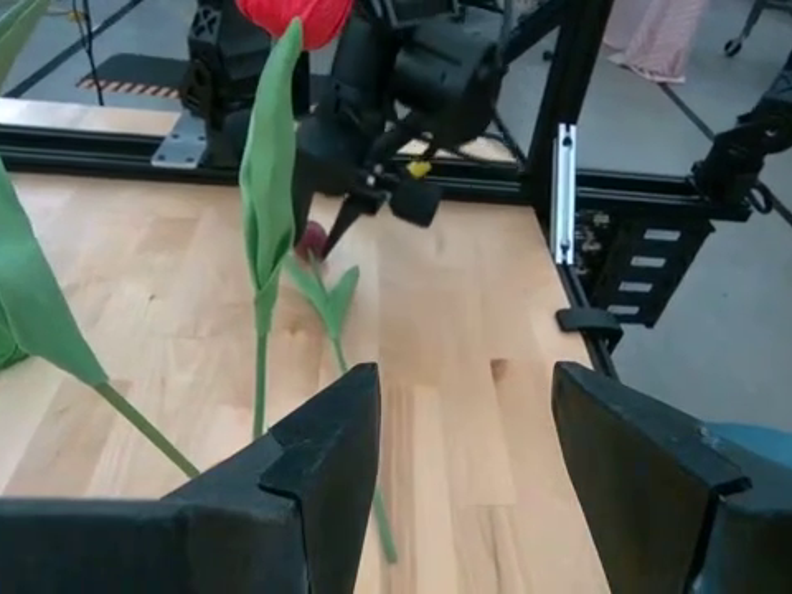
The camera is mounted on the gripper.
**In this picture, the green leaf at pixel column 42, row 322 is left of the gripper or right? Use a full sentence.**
With the gripper as reference, the green leaf at pixel column 42, row 322 sits to the left.

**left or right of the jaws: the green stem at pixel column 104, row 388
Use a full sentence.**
To grasp the green stem at pixel column 104, row 388, the jaws have to slide left.

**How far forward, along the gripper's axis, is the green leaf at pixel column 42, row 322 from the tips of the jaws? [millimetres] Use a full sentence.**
To be level with the green leaf at pixel column 42, row 322, the gripper must still advance 62 millimetres.

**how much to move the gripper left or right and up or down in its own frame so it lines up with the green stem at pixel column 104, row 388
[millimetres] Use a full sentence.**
The in-plane displacement from the gripper axis to the green stem at pixel column 104, row 388 amounts to 124 millimetres to the left and 40 millimetres down.

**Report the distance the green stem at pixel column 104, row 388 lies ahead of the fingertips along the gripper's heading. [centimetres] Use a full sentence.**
The gripper's remaining advance to be level with the green stem at pixel column 104, row 388 is 7.4 centimetres.

